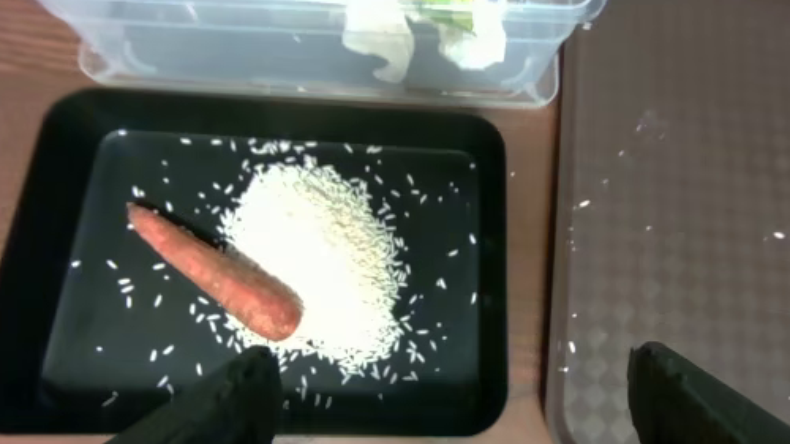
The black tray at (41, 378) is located 31 centimeters from the end effector's fingertips.
